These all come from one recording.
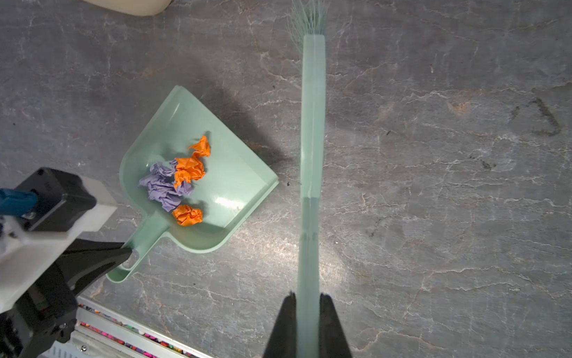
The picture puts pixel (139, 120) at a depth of 33.8 centimeters.
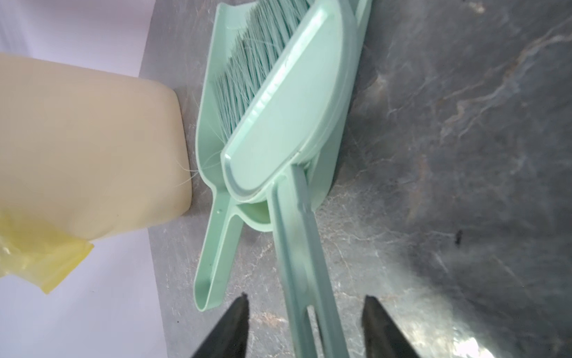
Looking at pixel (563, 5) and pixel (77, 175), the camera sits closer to pixel (563, 5).
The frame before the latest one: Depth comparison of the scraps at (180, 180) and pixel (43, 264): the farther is the scraps at (180, 180).
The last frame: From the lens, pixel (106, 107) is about 27.6 centimeters away.
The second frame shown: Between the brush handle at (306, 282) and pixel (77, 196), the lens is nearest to the brush handle at (306, 282).
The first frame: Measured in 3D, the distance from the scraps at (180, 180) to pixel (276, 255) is 14.6 centimeters.
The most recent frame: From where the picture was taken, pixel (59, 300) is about 61.0 centimeters away.
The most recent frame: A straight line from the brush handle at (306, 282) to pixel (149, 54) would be 50.0 centimeters long.
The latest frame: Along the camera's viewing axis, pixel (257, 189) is 12.7 centimeters out.
